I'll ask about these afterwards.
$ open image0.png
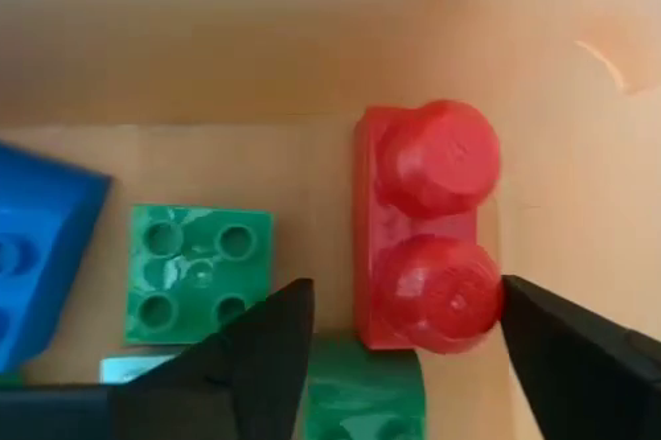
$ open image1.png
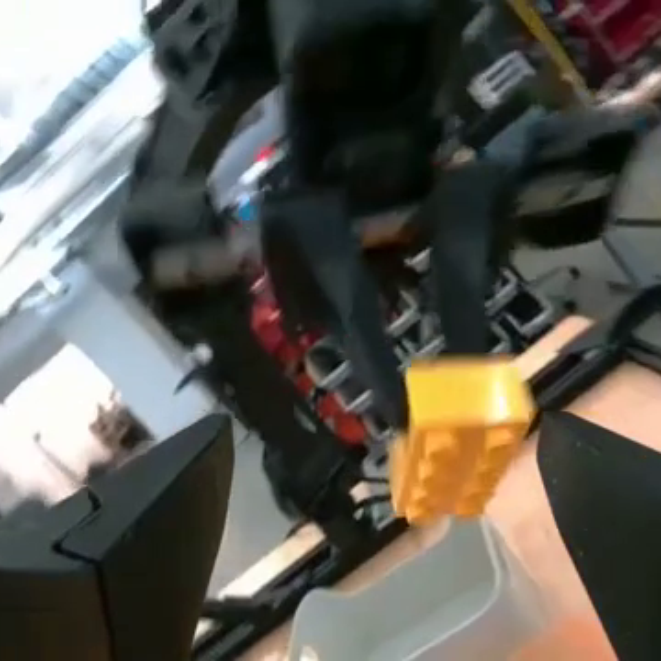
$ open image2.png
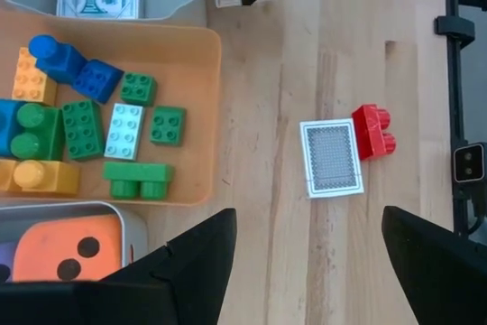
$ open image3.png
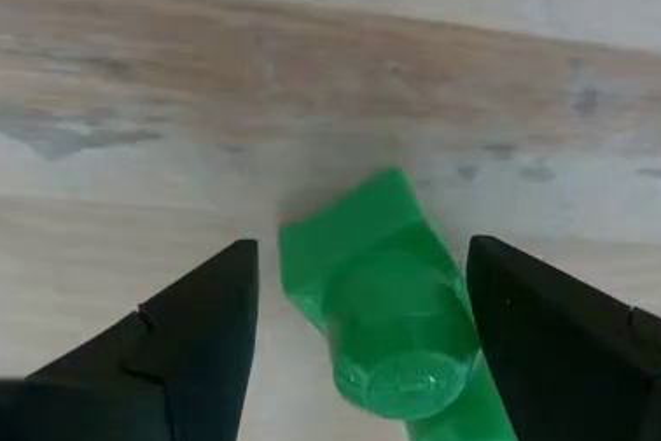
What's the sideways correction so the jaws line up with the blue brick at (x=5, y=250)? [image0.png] Probably 0.086 m left.
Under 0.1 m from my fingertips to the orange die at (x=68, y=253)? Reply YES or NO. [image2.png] NO
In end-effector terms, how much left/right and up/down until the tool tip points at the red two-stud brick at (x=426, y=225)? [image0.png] Just 0.005 m right and 0.018 m up.
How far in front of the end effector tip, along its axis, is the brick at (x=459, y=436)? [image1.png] About 0.040 m along the axis.
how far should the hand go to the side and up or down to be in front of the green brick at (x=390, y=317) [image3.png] Adjust 0.004 m right and 0.004 m down.
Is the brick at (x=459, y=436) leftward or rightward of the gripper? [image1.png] Right, that's it.
